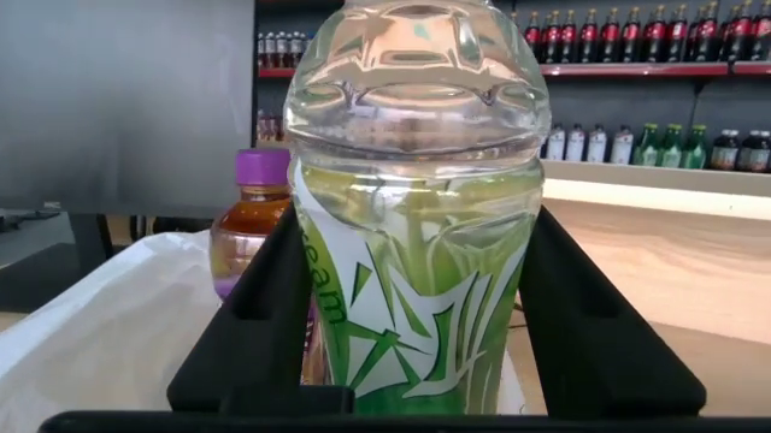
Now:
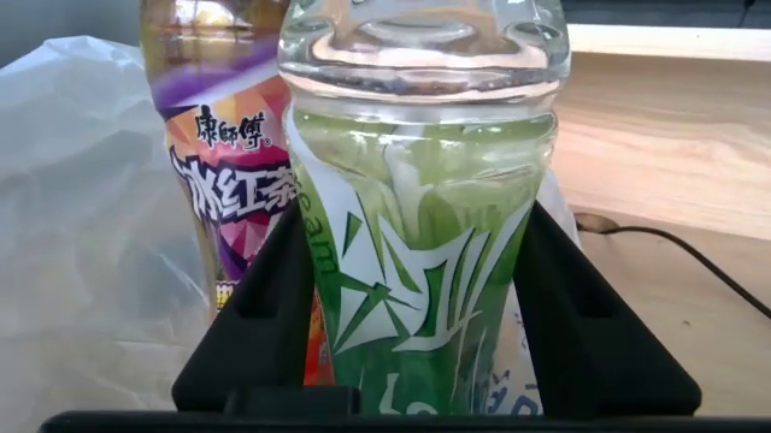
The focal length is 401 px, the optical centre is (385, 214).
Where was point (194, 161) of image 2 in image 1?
hidden
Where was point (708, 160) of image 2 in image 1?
[639, 264]
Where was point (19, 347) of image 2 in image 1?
out of view
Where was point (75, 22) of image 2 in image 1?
[120, 164]
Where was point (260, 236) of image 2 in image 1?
hidden
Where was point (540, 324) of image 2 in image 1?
on the gripper
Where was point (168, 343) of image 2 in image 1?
out of view
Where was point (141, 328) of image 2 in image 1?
out of view
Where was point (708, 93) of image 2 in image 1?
[629, 212]
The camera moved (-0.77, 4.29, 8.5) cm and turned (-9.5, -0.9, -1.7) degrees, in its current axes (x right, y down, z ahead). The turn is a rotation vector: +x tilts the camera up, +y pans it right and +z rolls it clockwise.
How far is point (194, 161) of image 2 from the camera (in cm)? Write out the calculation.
Match in image 1: hidden, so can't triangulate
Depth by eye: about 14.4 cm
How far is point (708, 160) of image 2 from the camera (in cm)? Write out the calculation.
Match in image 1: (639, 264)
Lens distortion: small
Without the rotation = (639, 264) rotated by (9.5, 0.9, 1.7) degrees = (645, 205)
Disparity in x = 645 - 708 = -63 px
Pixels from centre = 645 - 385 = 260 px
Depth = (focal length * move right - pixels from centre * move ahead) / disparity = (401 * (-0.77) - 260 * 8.5) / (-63) = (-308.77 - 2210) / (-63) = -2518.77 / (-63) = 40.0 cm
